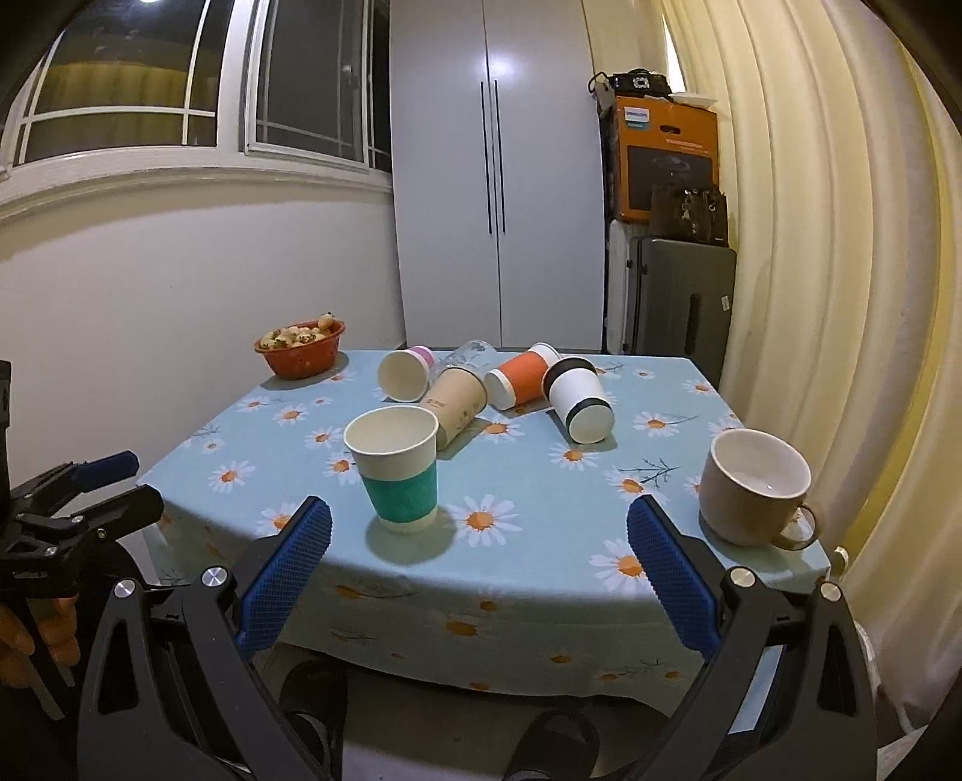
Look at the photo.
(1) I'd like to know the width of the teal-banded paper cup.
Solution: 2.3 in
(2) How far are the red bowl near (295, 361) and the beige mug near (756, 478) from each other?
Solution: 26.8 in
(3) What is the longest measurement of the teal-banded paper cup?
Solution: 4.1 in
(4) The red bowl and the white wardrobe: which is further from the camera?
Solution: the white wardrobe
